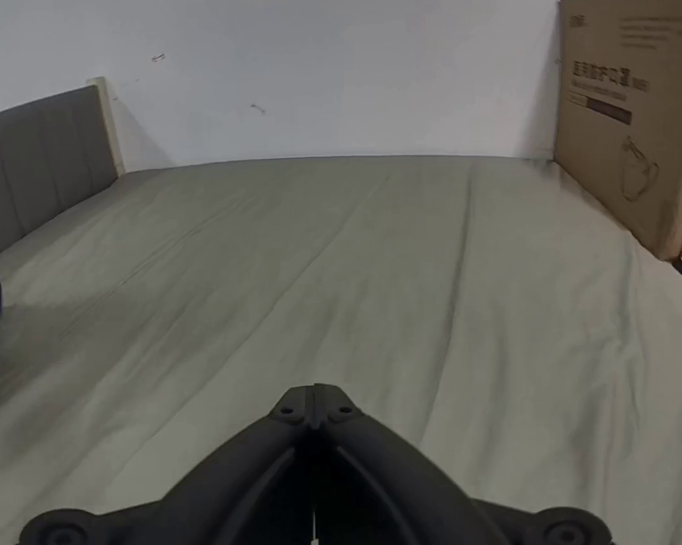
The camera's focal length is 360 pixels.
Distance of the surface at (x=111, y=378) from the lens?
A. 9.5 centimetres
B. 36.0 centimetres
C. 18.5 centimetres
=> B.
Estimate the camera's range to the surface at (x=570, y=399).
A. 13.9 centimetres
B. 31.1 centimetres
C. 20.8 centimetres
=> B.
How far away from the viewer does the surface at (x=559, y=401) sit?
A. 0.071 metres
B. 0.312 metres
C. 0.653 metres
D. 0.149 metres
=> B.
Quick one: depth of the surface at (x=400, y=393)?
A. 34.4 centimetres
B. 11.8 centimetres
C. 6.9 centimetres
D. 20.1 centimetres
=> A.
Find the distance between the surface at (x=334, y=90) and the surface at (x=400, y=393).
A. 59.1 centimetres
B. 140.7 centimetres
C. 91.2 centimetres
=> C.
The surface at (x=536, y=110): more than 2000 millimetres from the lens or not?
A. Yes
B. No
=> B.
